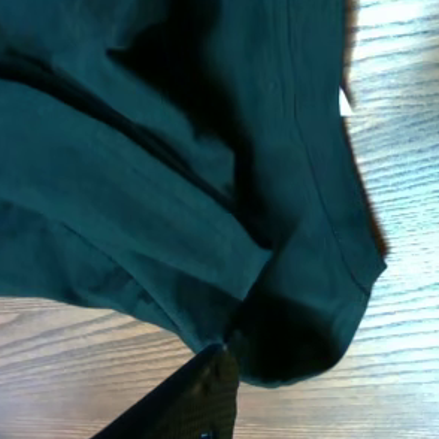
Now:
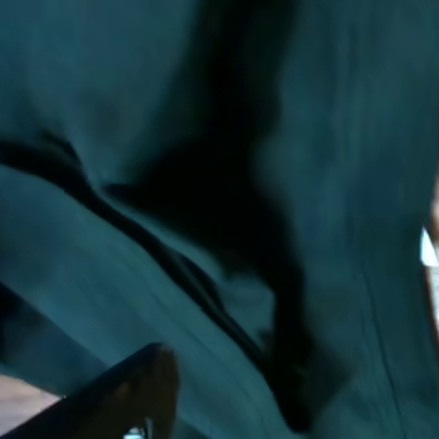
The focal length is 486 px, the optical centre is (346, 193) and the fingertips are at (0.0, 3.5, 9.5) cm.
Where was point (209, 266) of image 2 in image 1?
[181, 134]
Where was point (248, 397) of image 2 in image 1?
[223, 237]
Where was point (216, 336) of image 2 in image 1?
[191, 192]
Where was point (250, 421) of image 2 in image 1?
[225, 254]
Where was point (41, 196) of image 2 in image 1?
[22, 104]
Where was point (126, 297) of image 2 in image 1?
[110, 178]
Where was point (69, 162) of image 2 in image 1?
[39, 72]
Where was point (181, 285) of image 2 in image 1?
[157, 158]
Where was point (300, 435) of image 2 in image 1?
[267, 251]
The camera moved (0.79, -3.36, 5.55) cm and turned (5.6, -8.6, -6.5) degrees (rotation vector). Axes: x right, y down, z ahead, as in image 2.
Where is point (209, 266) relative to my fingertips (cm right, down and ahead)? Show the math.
Same point in image 1: (181, 134)
Lens distortion: small
Without the rotation = (181, 134) rotated by (-5.6, 8.6, 6.5) degrees = (265, 170)
Parallax in y = 170 - 266 = -96 px
Pixels from centre = 170 - 193 = -23 px
Depth = (focal length · move down - pixels from centre · move ahead) / parallax = (486 · (-3.36) - (-23) · 5.55) / (-96) = (-1632.96 - (-127.65)) / (-96) = -1505.31 / (-96) = 15.7 cm
Right of the camera = (x - centre x) · depth / focal length = (209 - 346) · 15.7 / 486 = -4.4 cm
Down from the camera = (y - centre y) · depth / focal length = (266 - 193) · 15.7 / 486 = 2.4 cm
From the fingertips = (right, down, depth) - fingertips = (-4.4, 2.4, 15.7) - (0.0, 3.5, 9.5) = (-4.4, -1.1, 6.2) cm
Between the fingers? no
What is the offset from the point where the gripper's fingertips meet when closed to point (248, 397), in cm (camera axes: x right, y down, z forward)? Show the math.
Same point in image 1: (223, 237)
Lens distortion: small
Without the rotation = (223, 237) rotated by (-5.6, 8.6, 6.5) degrees = (290, 274)
Parallax in y = 274 - 397 = -123 px
Pixels from centre = 274 - 193 = 81 px
Depth = (focal length · move down - pixels from centre · move ahead) / parallax = (486 · (-3.36) - 81 · 5.55) / (-123) = (-1632.96 - 449.55) / (-123) = -2082.51 / (-123) = 16.9 cm
Right of the camera = (x - centre x) · depth / focal length = (248 - 346) · 16.9 / 486 = -3.4 cm
Down from the camera = (y - centre y) · depth / focal length = (397 - 193) · 16.9 / 486 = 7.1 cm
From the fingertips = (right, down, depth) - fingertips = (-3.4, 7.1, 16.9) - (0.0, 3.5, 9.5) = (-3.4, 3.6, 7.4) cm
Between the fingers? no
